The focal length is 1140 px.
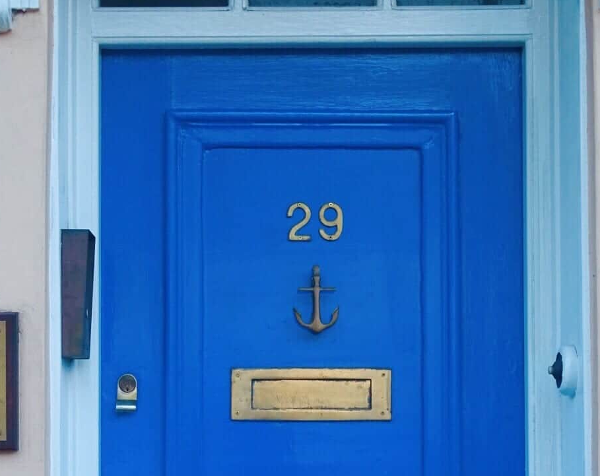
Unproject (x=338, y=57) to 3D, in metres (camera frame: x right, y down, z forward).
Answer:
(0.10, -0.49, 3.11)

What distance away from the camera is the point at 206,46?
307cm

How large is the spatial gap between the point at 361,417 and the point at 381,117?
2.65ft

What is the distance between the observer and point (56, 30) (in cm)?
284

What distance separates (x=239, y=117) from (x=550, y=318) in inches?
38.8

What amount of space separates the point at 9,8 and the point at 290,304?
1038mm

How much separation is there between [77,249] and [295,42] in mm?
804

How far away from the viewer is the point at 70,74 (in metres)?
2.99

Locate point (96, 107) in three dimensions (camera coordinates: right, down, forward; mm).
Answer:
(-545, -349, 3053)

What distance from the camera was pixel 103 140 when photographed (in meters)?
3.08

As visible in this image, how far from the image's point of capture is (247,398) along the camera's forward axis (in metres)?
3.03

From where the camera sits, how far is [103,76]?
3.09 meters

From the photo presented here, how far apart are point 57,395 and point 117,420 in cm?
30

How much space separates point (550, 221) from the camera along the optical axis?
2.98m

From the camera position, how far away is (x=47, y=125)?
2.77 metres

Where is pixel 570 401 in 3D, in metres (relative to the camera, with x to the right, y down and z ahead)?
(0.68, 0.41, 2.86)

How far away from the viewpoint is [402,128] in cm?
308

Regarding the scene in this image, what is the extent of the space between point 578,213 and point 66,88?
4.39 feet
